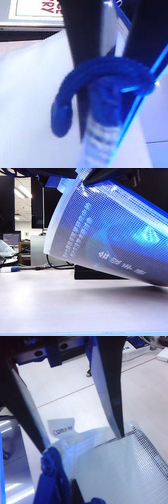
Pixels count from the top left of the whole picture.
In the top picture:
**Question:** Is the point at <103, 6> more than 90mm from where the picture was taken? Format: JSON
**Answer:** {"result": true}

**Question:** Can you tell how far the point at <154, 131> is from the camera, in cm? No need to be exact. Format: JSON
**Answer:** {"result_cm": 113}

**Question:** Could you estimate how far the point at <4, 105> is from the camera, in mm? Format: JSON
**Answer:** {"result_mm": 375}

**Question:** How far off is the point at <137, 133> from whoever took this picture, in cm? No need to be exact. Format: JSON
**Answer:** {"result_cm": 37}

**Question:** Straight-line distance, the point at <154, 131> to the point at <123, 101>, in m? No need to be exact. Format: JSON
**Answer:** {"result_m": 1.05}

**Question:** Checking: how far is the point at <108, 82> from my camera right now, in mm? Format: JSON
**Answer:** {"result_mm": 113}

